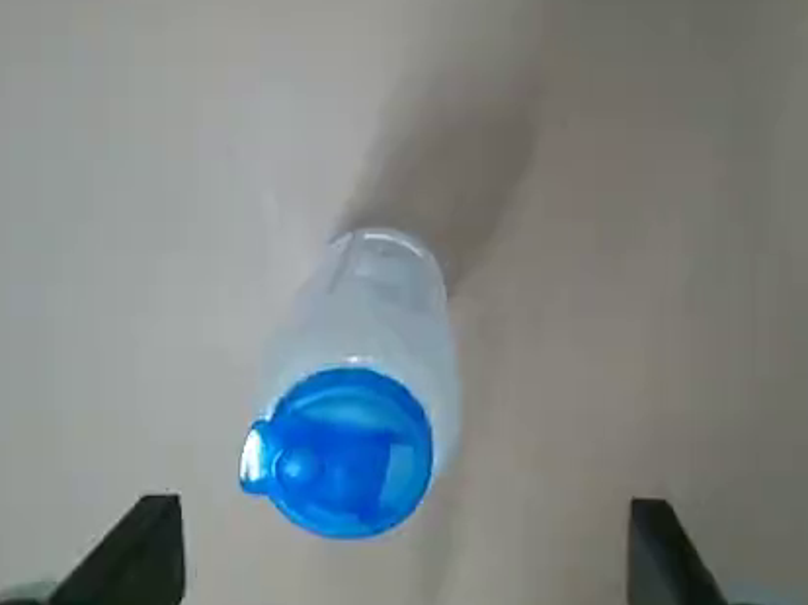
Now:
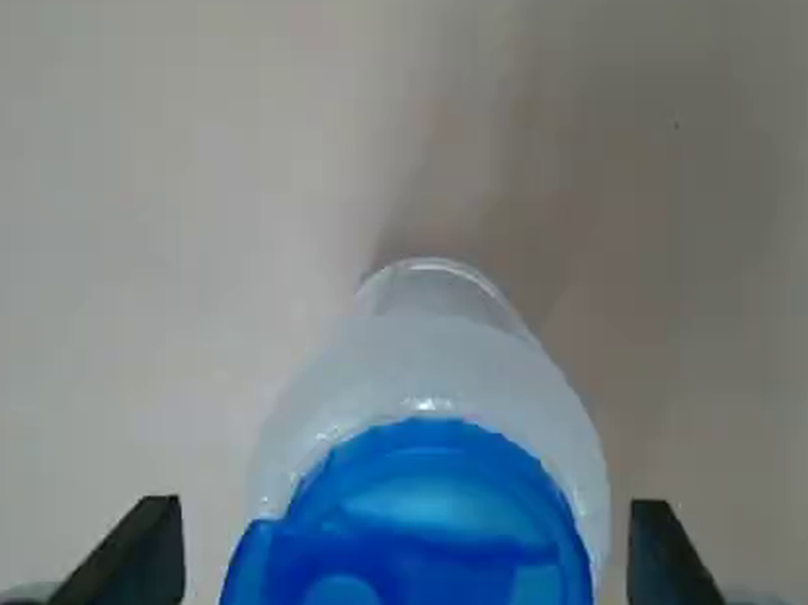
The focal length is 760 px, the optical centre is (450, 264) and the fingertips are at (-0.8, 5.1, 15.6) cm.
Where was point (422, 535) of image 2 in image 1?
[344, 427]
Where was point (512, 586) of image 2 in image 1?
[388, 453]
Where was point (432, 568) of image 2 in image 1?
[349, 443]
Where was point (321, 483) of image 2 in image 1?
[291, 401]
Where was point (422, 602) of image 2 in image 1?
[344, 459]
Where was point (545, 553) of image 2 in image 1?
[407, 438]
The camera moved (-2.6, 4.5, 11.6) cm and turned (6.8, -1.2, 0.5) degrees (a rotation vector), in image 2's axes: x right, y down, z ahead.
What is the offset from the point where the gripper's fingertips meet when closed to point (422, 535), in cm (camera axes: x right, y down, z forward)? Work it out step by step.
In image 1: (344, 427)
Lens distortion: small
Corrected for the turn = (344, 427) rotated by (-6.8, 1.2, -0.5) degrees = (359, 525)
Disparity in x = 359 − 422 = -63 px
Pixels from centre = 359 − 450 = -91 px
Depth = (focal length × move right − pixels from centre × move ahead) / disparity = (760 × (-2.6) − (-91) × 11.6) / (-63) = (-1976 − (-1055.6)) / (-63) = -920.4 / (-63) = 14.6 cm
Right of the camera = (x − centre x) × depth / focal length = (422 − 450) × 14.6 / 760 = -0.5 cm
Down from the camera = (y − centre y) × depth / focal length = (535 − 264) × 14.6 / 760 = 5.2 cm
Offset = (right, down, depth) − fingertips = (-0.5, 5.2, 14.6) − (-0.8, 5.1, 15.6) = (0.3, 0.1, -1.0) cm
Is that point where the fingertips would close? yes
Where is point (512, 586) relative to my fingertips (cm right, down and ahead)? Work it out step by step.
In image 1: (388, 453)
Lens distortion: small
Corrected for the turn = (388, 453) rotated by (-6.8, 1.2, -0.5) degrees = (404, 552)
Disparity in x = 404 − 512 = -108 px
Pixels from centre = 404 − 450 = -46 px
Depth = (focal length × move right − pixels from centre × move ahead) / disparity = (760 × (-2.6) − (-46) × 11.6) / (-108) = (-1976 − (-533.6)) / (-108) = -1442.4 / (-108) = 13.4 cm
Right of the camera = (x − centre x) × depth / focal length = (512 − 450) × 13.4 / 760 = 1.1 cm
Down from the camera = (y − centre y) × depth / focal length = (586 − 264) × 13.4 / 760 = 5.7 cm
Offset = (right, down, depth) − fingertips = (1.1, 5.7, 13.4) − (-0.8, 5.1, 15.6) = (1.9, 0.6, -2.2) cm
Is that point where the fingertips would close? yes
